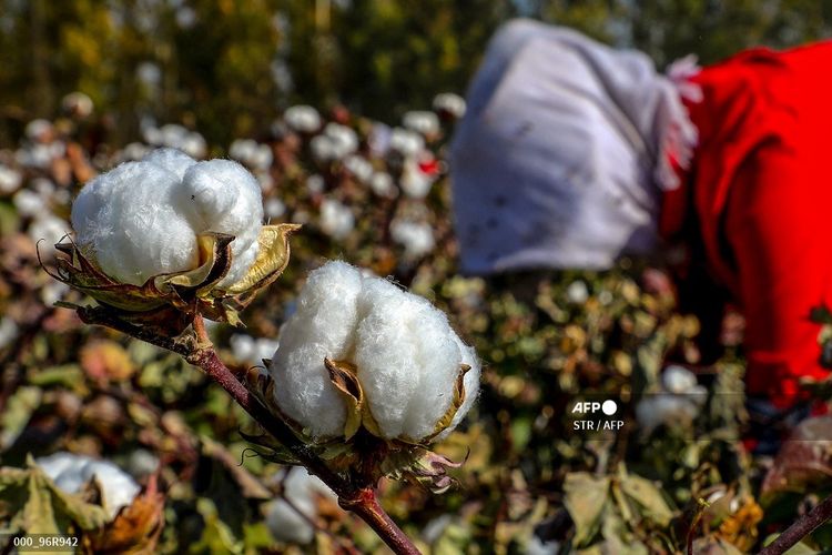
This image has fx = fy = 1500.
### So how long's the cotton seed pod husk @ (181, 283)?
74 mm

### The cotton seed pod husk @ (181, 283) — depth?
465 mm

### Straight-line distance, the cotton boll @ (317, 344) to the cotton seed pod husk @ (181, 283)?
47 mm

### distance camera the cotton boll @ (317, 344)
475 mm

